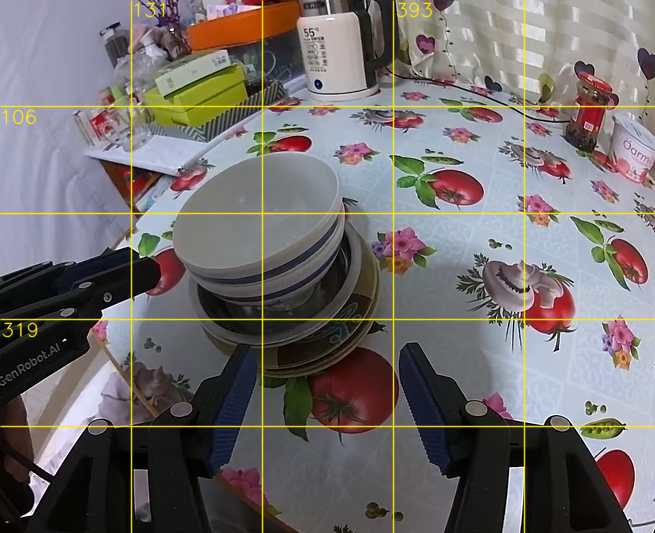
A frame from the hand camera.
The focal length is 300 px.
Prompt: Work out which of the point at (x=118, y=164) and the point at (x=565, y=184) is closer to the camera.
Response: the point at (x=565, y=184)

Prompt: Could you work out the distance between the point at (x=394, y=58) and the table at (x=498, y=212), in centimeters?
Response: roughly 35.0 centimetres

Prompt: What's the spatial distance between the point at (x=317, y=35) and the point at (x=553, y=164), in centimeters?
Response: roughly 44.1 centimetres

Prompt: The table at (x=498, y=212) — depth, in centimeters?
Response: roughly 28.9 centimetres

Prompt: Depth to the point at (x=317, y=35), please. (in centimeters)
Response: roughly 42.0 centimetres

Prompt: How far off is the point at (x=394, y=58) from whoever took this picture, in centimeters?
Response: roughly 43.5 centimetres

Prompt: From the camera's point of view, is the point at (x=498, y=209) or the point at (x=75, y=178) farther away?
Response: the point at (x=75, y=178)

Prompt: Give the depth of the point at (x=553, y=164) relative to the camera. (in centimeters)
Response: roughly 33.5 centimetres

